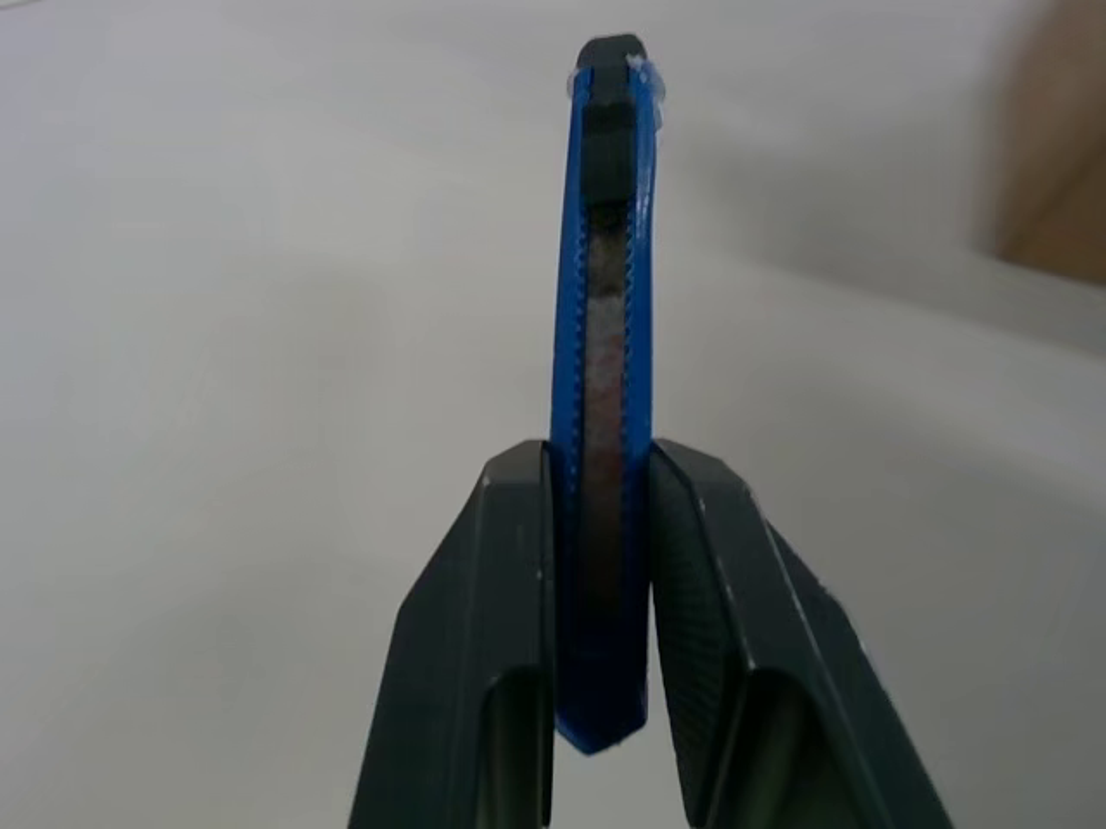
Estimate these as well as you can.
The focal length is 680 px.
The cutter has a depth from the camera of four inches.
